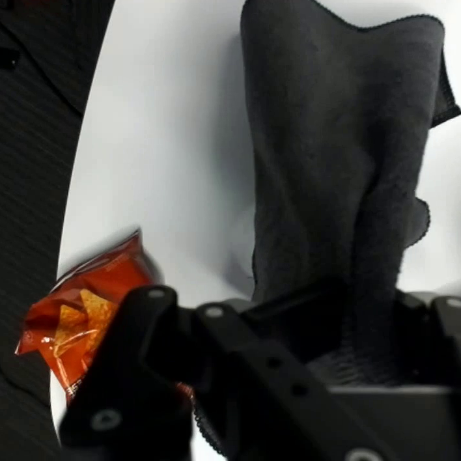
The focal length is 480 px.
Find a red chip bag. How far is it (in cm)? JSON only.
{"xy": [88, 304], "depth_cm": 32.6}
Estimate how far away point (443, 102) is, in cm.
29.3
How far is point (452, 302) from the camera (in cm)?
12.4
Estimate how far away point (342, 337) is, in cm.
14.6
